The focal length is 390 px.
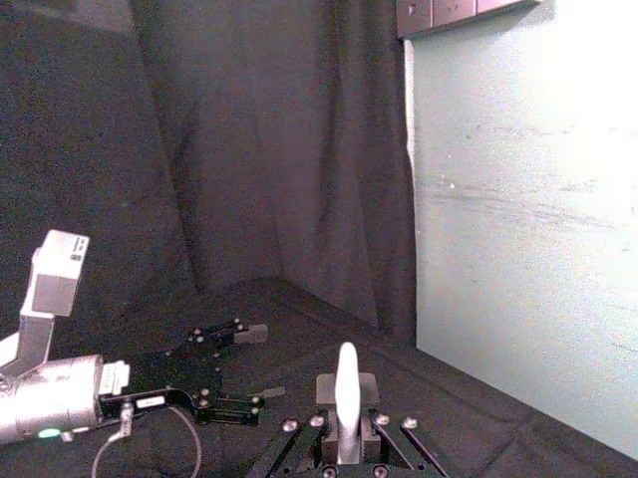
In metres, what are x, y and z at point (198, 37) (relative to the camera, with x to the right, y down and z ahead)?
(-0.213, -0.361, 0.694)

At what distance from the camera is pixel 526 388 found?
0.771 meters

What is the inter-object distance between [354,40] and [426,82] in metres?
0.167

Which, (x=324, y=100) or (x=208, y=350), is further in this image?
(x=324, y=100)

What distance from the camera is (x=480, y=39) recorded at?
68.6cm

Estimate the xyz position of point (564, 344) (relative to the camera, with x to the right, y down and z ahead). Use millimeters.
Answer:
(437, 186, 690)

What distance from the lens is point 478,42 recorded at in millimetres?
689

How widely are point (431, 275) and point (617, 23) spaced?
549 millimetres

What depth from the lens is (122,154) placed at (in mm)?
677

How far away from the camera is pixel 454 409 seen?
1.442ft

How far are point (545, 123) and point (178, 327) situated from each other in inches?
27.93

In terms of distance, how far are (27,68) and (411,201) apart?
0.720m

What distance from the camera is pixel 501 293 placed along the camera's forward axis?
76.7cm

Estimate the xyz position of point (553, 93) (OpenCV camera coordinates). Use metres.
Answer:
(0.372, -0.232, 0.615)

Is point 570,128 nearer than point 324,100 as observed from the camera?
Yes

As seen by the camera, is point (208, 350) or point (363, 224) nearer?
point (208, 350)

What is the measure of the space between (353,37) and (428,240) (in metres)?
0.456

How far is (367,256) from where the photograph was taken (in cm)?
91.6

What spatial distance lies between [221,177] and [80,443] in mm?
497

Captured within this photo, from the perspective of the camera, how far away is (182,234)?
0.772m

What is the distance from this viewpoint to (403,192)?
0.853 meters

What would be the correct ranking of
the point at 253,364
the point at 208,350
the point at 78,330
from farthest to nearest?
the point at 78,330
the point at 253,364
the point at 208,350

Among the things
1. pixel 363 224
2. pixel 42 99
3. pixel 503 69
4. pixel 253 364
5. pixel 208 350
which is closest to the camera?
pixel 208 350
